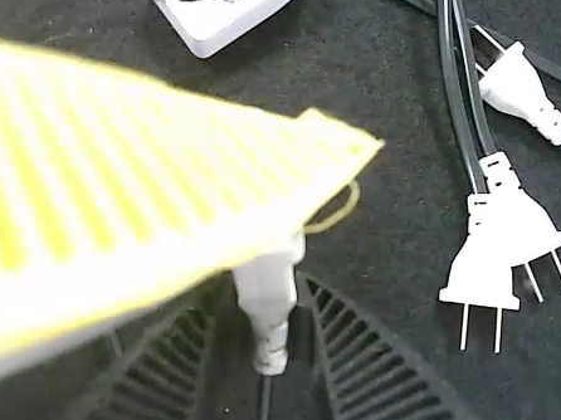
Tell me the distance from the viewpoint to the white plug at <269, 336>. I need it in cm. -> 11.4 cm.
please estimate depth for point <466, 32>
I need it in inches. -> 7.8 in.
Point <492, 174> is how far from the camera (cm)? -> 19.2 cm.
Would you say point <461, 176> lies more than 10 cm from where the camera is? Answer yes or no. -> Yes.
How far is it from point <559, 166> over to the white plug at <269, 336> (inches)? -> 5.8 in.
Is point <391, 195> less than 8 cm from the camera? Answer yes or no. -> No.
